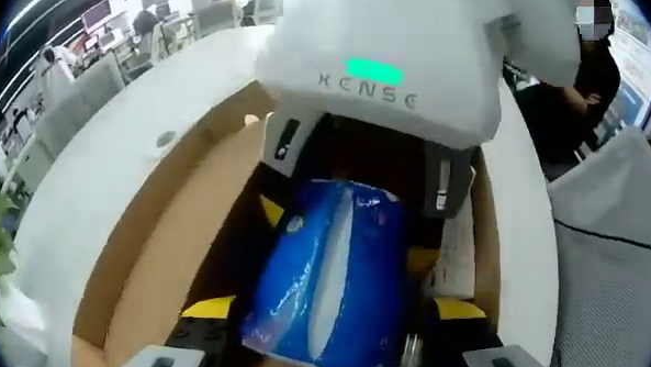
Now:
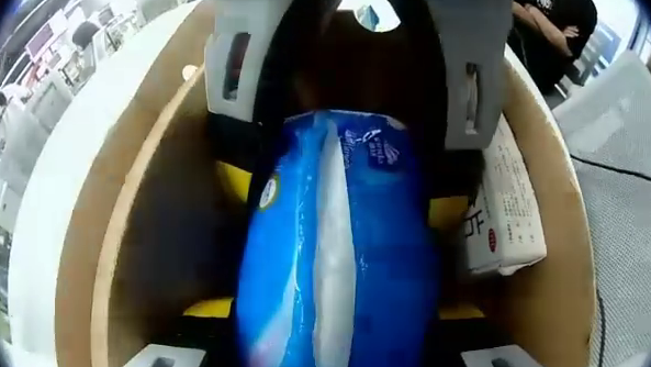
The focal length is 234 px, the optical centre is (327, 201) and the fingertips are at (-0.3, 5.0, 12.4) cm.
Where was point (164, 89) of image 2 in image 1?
[225, 125]
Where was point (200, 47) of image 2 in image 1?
[263, 104]
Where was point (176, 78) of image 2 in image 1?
[237, 120]
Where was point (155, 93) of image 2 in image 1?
[216, 125]
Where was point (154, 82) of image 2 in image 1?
[217, 117]
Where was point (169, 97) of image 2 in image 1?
[229, 132]
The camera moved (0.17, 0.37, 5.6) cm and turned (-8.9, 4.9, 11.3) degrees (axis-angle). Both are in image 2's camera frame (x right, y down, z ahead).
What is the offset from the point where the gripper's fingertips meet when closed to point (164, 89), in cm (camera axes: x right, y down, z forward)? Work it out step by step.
Match in image 1: (225, 125)
Lens distortion: too large to triangulate
Depth ≈ 16.2 cm
Right of the camera ≈ -15.6 cm
Down from the camera ≈ -10.7 cm
Offset = (right, down, depth) − fingertips = (-15.6, -10.7, 16.2) − (-0.3, 5.0, 12.4) = (-15.3, -15.7, 3.8) cm
Is that point where the fingertips would close? no
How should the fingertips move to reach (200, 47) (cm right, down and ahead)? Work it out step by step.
Match in image 1: (263, 104)
Lens distortion: too large to triangulate
Depth ≈ 13.0 cm
Right of the camera ≈ -9.8 cm
Down from the camera ≈ -11.8 cm
Offset = (right, down, depth) − fingertips = (-9.8, -11.8, 13.0) − (-0.3, 5.0, 12.4) = (-9.5, -16.8, 0.6) cm
Is that point where the fingertips would close? no
